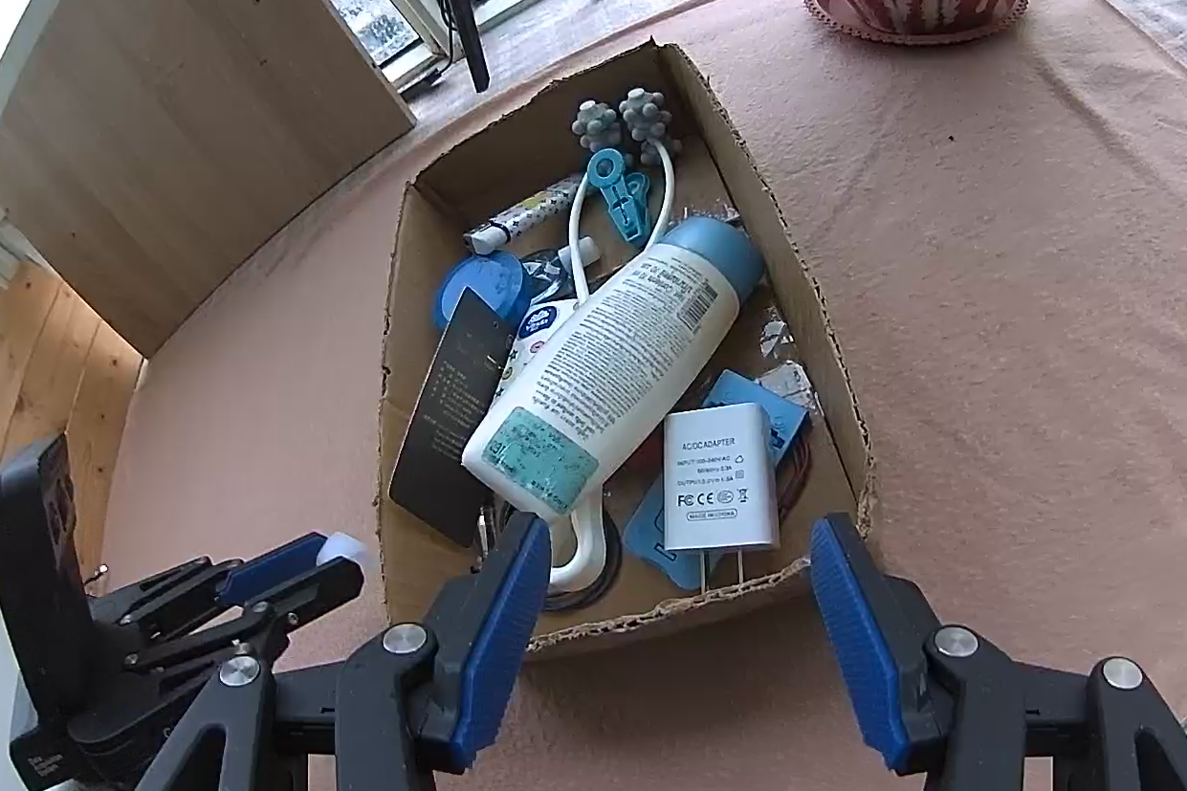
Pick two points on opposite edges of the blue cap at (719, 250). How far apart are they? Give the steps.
Physical span ≈ 4.0 cm
Opposite edges: (681, 222), (759, 279)
Span in the image = sqrt((759 - 681)^2 + (279 - 222)^2) = 97 px
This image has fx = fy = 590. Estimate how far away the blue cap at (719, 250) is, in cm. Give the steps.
Distance = focal length * physical span / span in the image = 590 * 4.0 / 97 = 24.3 cm
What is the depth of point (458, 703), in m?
0.065
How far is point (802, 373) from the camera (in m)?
0.226
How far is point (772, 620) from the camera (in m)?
0.195
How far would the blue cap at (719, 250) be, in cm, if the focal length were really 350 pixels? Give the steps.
Distance = focal length * physical span / span in the image = 350 * 4.0 / 97 = 14.4 cm
